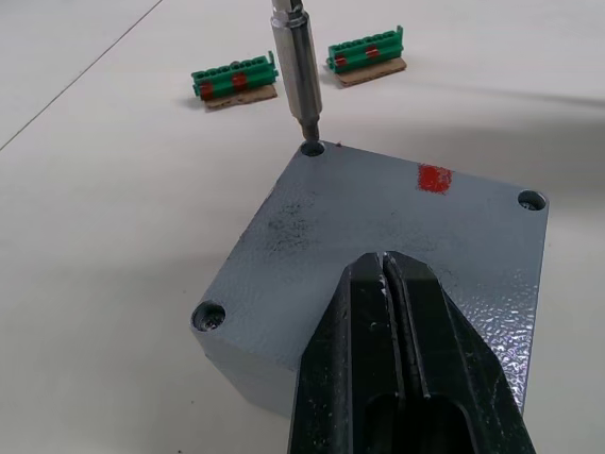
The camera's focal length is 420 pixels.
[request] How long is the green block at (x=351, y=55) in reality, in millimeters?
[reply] 47 millimeters.
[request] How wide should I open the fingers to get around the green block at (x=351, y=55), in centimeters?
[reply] 1.5 centimeters.
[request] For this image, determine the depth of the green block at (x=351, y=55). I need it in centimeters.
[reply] 23.9 centimeters.
